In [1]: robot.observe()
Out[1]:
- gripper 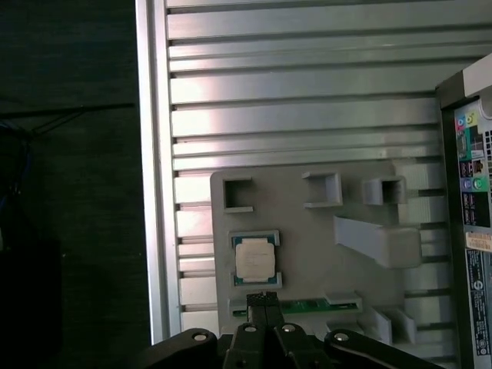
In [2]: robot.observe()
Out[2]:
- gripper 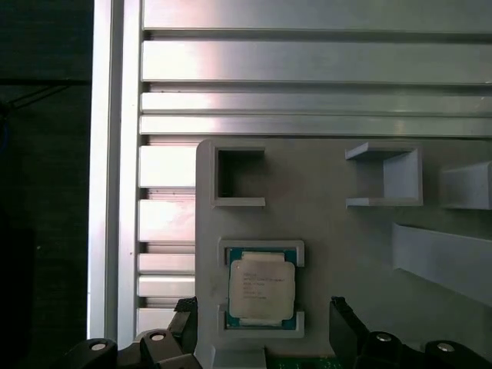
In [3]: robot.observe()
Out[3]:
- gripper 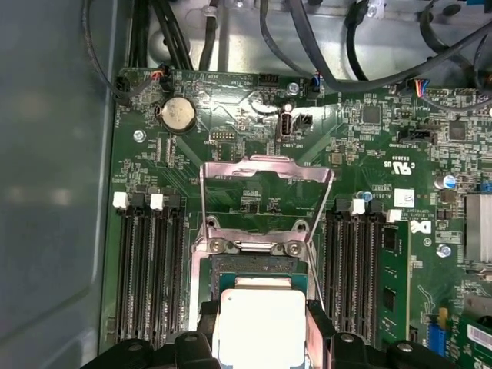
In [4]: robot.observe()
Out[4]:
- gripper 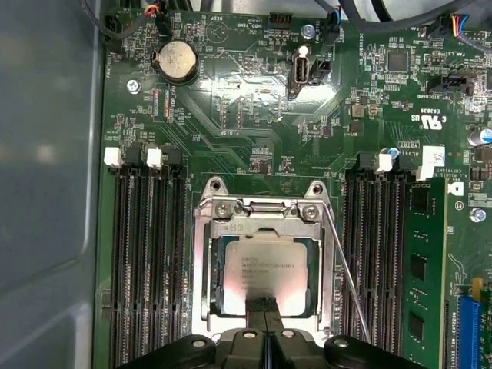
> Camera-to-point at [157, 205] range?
16.2 cm
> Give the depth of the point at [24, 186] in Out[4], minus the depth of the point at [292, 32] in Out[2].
-12.1 cm
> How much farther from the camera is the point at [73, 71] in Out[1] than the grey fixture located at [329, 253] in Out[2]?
102.5 cm
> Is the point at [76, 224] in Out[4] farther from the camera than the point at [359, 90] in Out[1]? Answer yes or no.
no
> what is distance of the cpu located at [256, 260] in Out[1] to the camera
33.9 cm
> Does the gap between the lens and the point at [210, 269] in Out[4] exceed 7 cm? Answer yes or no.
yes
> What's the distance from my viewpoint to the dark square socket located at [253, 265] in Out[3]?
15.9 cm
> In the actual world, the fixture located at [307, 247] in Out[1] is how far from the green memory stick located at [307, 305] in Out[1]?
6.4 cm
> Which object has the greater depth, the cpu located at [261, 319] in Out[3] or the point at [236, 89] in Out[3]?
the point at [236, 89] in Out[3]
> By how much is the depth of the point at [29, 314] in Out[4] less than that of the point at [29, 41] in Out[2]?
99.3 cm
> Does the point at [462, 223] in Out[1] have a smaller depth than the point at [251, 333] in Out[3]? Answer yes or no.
no
